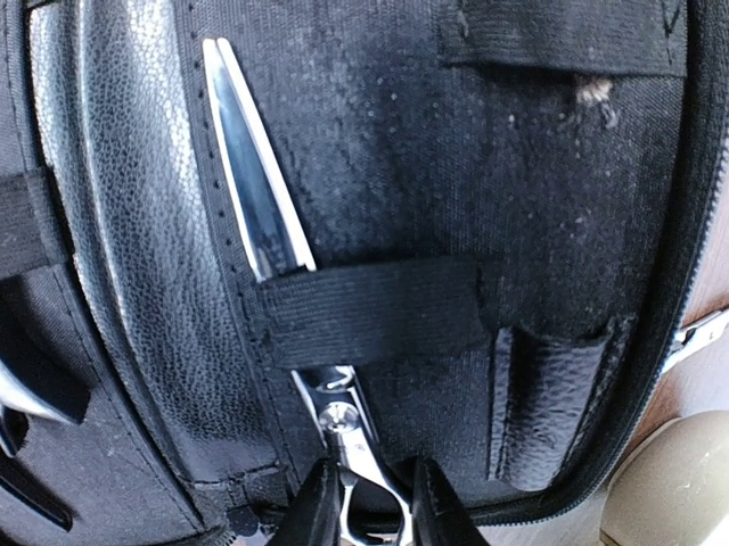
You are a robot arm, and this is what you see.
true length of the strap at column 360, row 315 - 4 cm
